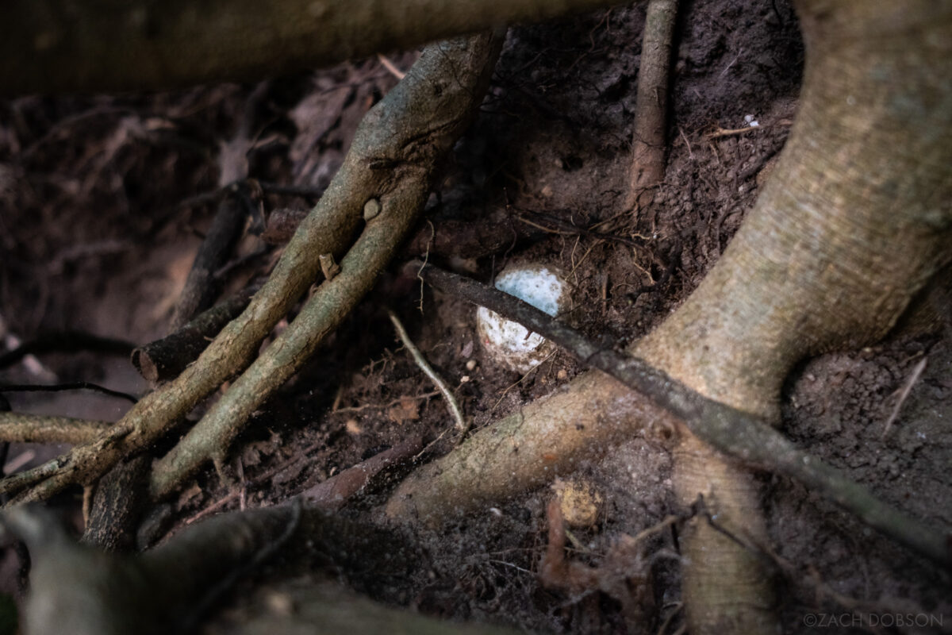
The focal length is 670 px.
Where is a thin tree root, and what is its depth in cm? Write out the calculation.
Pixel: (384, 232)
Opposite edges: (166, 494), (498, 33)
Size in the image = sqrt((498 - 166)**2 + (494 - 33)**2) = 568 px
Actual size ~ 22.3 cm
Depth = focal length * actual size / size in the image = 670 * 22.3 / 568 = 26.3 cm
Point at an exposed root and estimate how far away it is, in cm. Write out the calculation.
Pixel: (431, 375)
Opposite edges: (389, 311), (467, 429)
Size in the image = sqrt((467 - 389)**2 + (429 - 311)**2) = 141 px
Actual size ~ 5.6 cm
Depth = focal length * actual size / size in the image = 670 * 5.6 / 141 = 26.6 cm
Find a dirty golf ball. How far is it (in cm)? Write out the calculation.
Pixel: (514, 333)
Opposite edges: (503, 363), (543, 265)
Size in the image = sqrt((543 - 503)**2 + (363 - 265)**2) = 106 px
Actual size ~ 4.2 cm
Depth = focal length * actual size / size in the image = 670 * 4.2 / 106 = 26.5 cm
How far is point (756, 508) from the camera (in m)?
0.20
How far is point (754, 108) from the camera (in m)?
0.25
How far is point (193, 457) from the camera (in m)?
0.27
